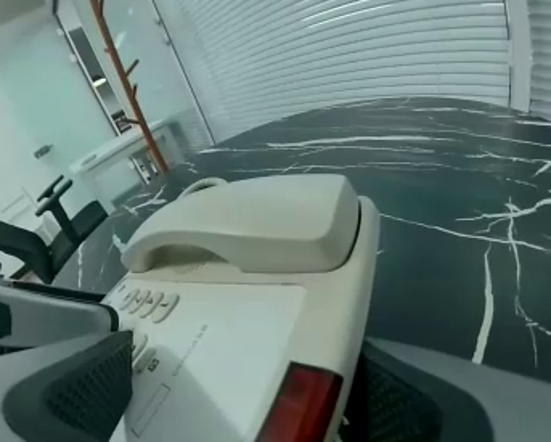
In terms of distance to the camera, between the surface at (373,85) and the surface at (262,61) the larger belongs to the surface at (262,61).
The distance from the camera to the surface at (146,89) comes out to 122 cm.
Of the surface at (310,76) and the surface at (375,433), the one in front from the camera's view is the surface at (375,433).
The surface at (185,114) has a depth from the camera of 113 cm.
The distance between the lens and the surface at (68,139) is 218 cm.
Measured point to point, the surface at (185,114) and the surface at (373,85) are 94 cm apart.
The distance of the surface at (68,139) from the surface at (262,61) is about 287 cm.
